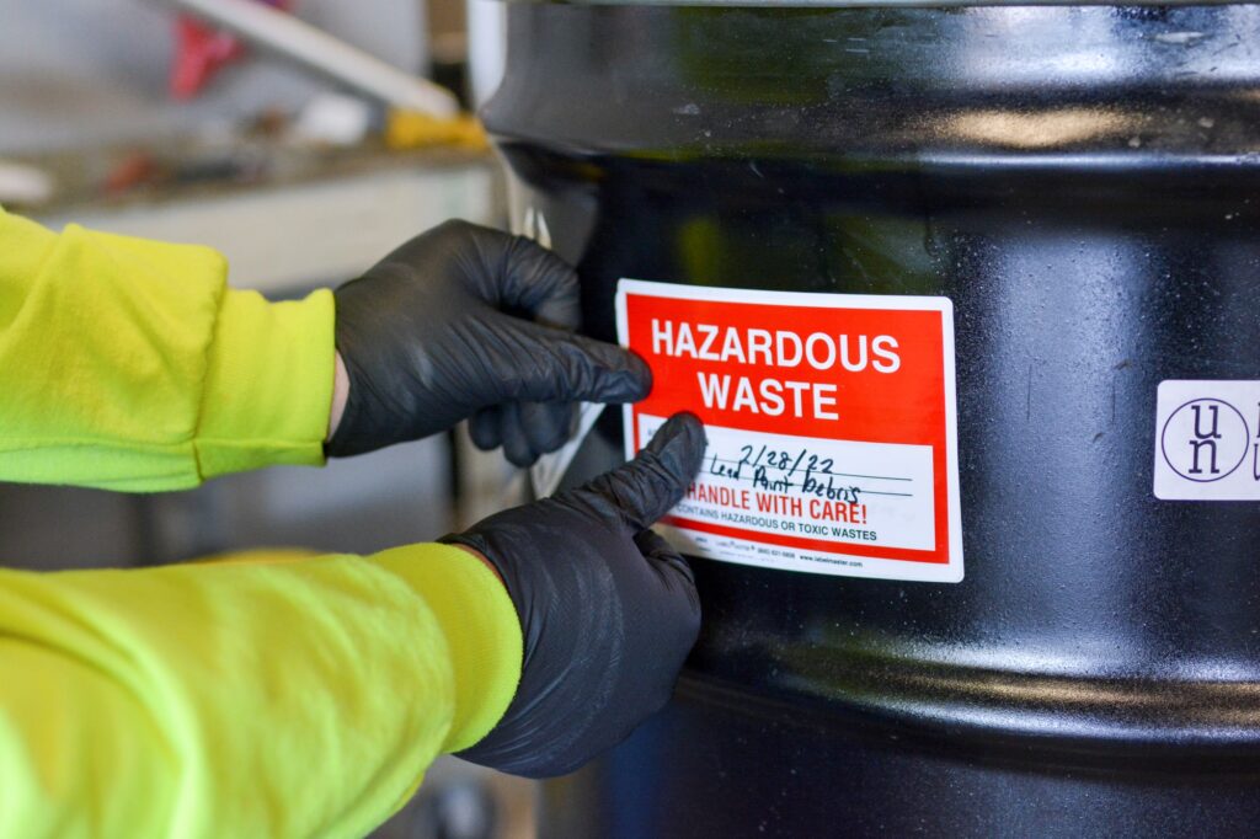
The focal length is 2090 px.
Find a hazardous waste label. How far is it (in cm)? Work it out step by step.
Position in the image: (806, 426)
Opposite edges: (618, 295), (960, 532)
Apparent size = √((960 − 618)² + (532 − 295)²) = 416 px
Real size ≈ 16.3 cm
Depth = focal length × real size ÷ apparent size = 2090 × 16.3 ÷ 416 = 81.9 cm
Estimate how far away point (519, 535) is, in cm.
85.8
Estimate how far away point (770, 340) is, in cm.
81.2
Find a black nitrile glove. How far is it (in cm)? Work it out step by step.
Position in the image: (593, 608)
Opposite edges: (540, 776), (674, 416)
Apparent size = √((674 − 540)² + (776 − 416)²) = 384 px
Real size ≈ 15.7 cm
Depth = focal length × real size ÷ apparent size = 2090 × 15.7 ÷ 384 = 85.5 cm
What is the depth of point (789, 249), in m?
0.804
